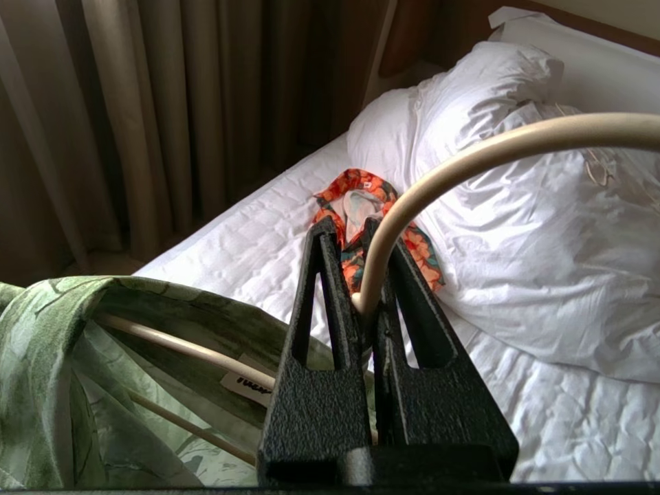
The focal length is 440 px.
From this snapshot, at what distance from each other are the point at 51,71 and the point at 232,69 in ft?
2.127

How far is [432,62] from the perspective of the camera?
1.643m

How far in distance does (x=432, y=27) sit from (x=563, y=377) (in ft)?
3.998

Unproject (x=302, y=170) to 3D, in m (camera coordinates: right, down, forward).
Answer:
(-0.084, -0.235, 1.355)

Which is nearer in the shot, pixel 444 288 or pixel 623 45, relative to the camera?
pixel 444 288

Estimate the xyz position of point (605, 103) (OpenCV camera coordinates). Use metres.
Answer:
(0.767, -0.401, 1.244)

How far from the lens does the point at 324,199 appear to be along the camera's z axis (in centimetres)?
123.5

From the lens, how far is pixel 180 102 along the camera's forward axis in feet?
5.464

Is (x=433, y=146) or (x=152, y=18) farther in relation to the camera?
(x=152, y=18)

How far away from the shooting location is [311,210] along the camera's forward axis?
1229 millimetres

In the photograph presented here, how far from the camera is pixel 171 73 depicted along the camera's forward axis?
1.587 meters

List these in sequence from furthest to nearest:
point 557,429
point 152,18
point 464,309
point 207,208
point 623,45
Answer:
point 207,208
point 152,18
point 623,45
point 464,309
point 557,429

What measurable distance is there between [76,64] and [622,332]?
5.978ft

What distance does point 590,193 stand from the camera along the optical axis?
0.923 metres

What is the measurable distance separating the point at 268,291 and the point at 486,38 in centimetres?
112.6

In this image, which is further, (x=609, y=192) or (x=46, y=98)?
(x=46, y=98)

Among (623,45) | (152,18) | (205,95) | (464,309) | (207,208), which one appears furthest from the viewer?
(207,208)

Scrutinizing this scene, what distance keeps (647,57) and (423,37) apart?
675 millimetres

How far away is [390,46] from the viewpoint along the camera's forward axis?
1485mm

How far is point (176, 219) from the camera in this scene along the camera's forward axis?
6.350 ft

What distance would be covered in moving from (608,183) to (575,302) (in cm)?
26.5

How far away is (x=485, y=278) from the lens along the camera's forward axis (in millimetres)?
979

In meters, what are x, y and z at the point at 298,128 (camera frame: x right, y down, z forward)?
(-0.158, -0.593, 2.213)
